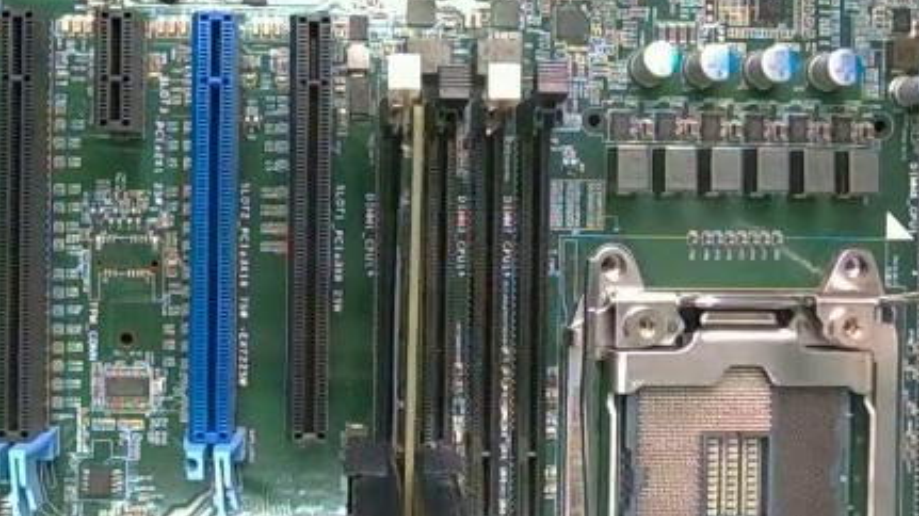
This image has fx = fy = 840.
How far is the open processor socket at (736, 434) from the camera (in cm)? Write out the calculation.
Real span ≈ 7.6 cm
Opposite edges: (570, 430), (898, 438)
Span in pixels = √((898 − 570)² + (438 − 430)²) = 328 px
Distance = focal length × real span ÷ span in pixels = 840 × 7.6 ÷ 328 = 19.5 cm
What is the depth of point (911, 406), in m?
0.19
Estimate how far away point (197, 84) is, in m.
0.17
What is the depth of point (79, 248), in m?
0.18
